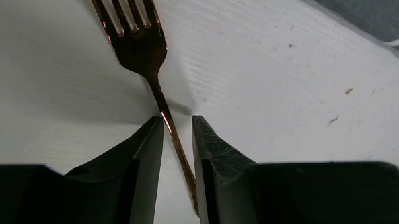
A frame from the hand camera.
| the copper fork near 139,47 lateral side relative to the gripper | left |
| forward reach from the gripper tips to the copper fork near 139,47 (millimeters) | 8 |
